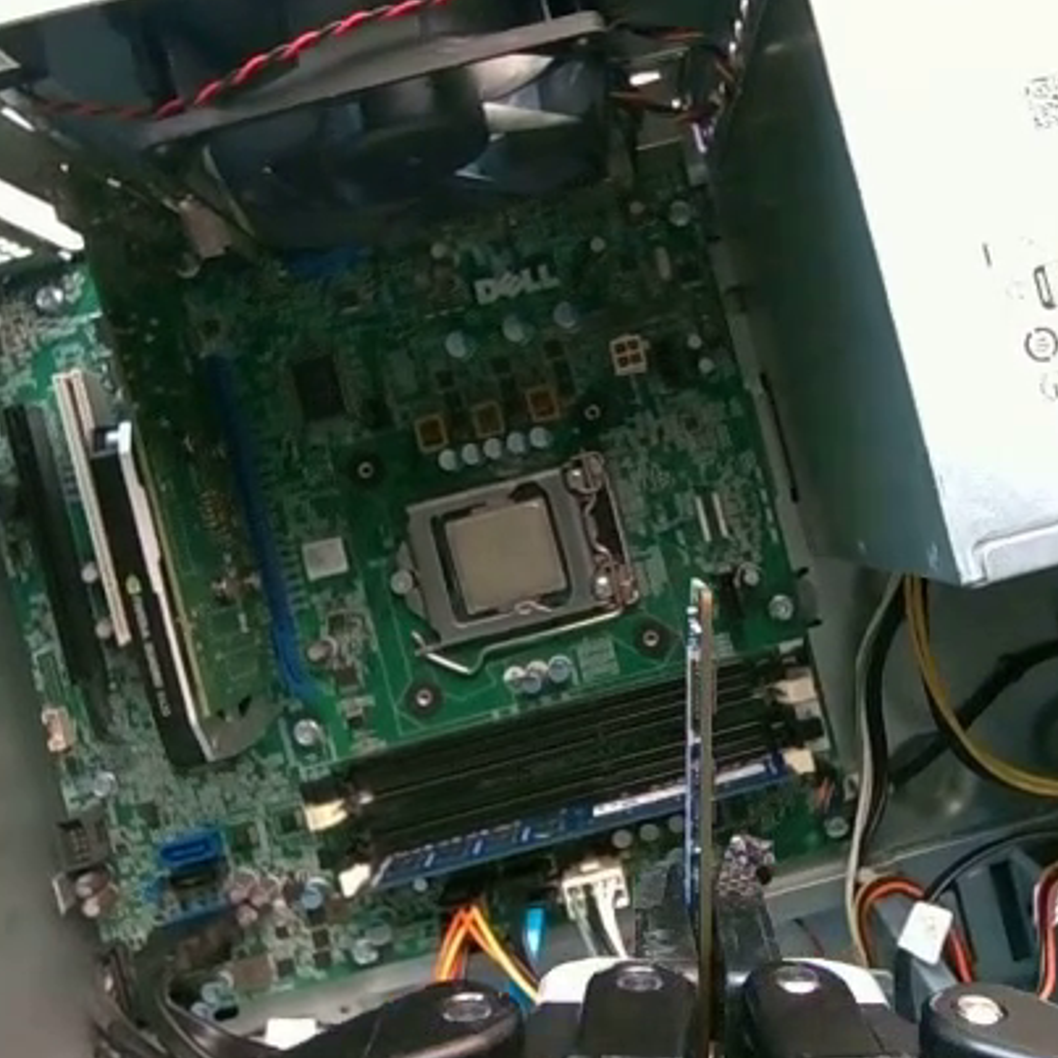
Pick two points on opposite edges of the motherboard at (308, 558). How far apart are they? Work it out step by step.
Real size ≈ 24.4 cm
Edge pixels: (22, 619), (767, 462)
Size in pixels = √((767 − 22)² + (619 − 462)²) = 761 px
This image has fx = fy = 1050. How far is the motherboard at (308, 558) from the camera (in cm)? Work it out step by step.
Distance from the camera = focal length × real size / size in pixels = 1050 × 24.4 / 761 = 33.7 cm
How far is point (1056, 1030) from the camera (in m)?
0.099
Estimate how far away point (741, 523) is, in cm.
33.7
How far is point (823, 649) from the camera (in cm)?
34.7
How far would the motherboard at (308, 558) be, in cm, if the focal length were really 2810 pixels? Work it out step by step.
Distance from the camera = focal length × real size / size in pixels = 2810 × 24.4 / 761 = 90.1 cm
